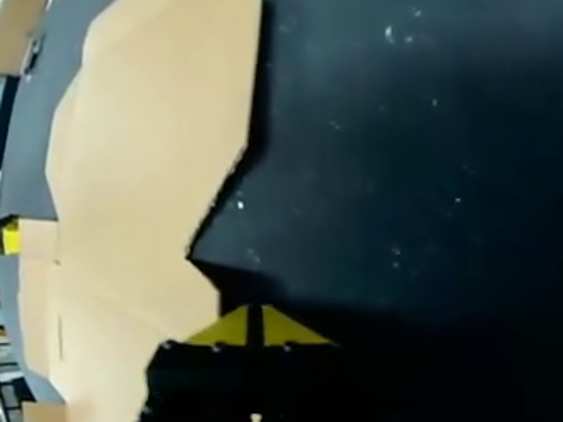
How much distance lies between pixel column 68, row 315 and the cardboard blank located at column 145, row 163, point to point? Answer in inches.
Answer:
6.7
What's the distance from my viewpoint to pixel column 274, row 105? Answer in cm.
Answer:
11.9
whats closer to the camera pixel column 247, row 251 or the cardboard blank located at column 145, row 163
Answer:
pixel column 247, row 251
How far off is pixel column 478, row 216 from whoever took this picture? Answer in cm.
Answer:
7.7
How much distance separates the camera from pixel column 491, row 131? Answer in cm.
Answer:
7.5
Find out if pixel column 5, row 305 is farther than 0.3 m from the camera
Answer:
Yep
